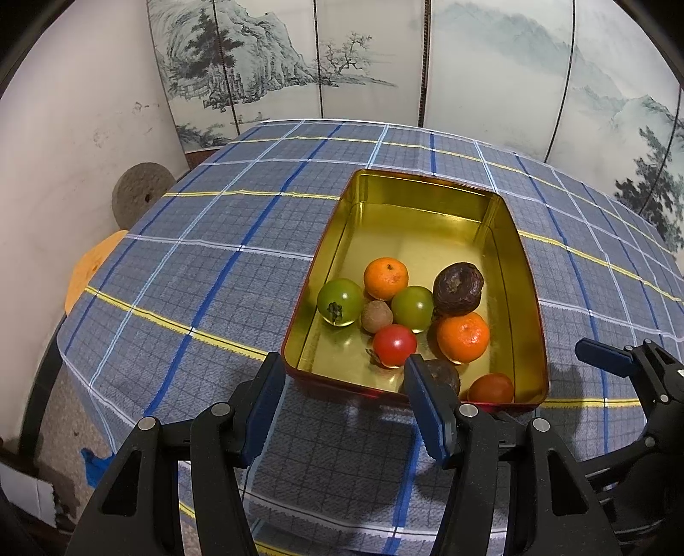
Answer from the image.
Query: Depth to the folding screen at (342, 64), please. I need it in mm. Roughly is fine. Number only.
Result: 754
Query: how far between the red tomato at (394, 344) and the gold tin at (421, 181)
I need it in mm. Roughly is fine. Number only.
Result: 193
Query: Could you estimate how far the gold tin at (421, 181) is from the camera? I need it in mm. Roughly is fine. Number only.
Result: 269
Query: Estimate the distance between the camera and the small brown fruit at (376, 317). I need it in mm. Roughly is fine. Number only.
Result: 192
Query: How much deeper does the grey round disc at (137, 195) sit in the image than the red tomato at (394, 344)? I need it in mm. Roughly is fine. Number only.
Result: 904
Query: How far away does pixel (165, 120) sit from the point where this was shot? I need it in mm. Roughly is fine. Number only.
Result: 1102
Query: For pixel (314, 127) and pixel (158, 163), whose distance to the camera is larger?
Result: pixel (158, 163)
Query: Would you say pixel (508, 320) sits under 300 millimeters away from the camera?
Result: Yes.
